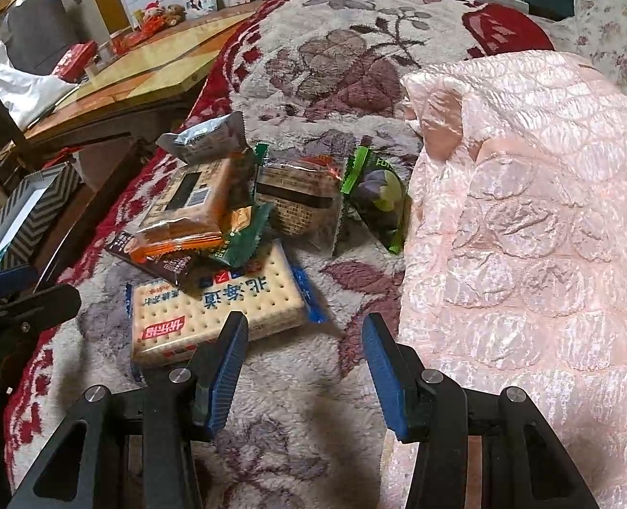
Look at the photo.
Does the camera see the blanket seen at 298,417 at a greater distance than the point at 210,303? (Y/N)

N.

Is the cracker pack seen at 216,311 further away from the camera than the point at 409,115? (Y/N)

N.

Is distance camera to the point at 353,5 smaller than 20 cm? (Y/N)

N.

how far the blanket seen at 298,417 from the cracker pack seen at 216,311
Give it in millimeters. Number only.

73

